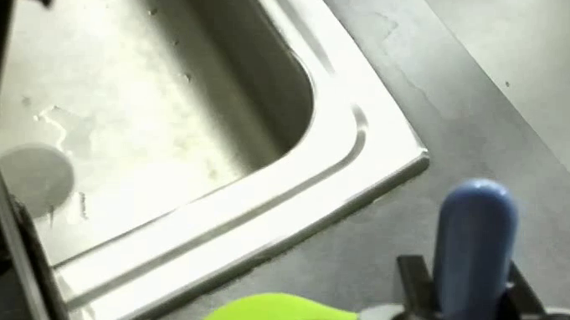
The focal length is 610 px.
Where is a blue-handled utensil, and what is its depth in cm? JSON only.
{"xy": [474, 254], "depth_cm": 14.7}
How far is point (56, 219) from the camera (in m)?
0.440
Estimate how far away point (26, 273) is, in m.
0.240
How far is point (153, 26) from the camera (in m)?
0.504
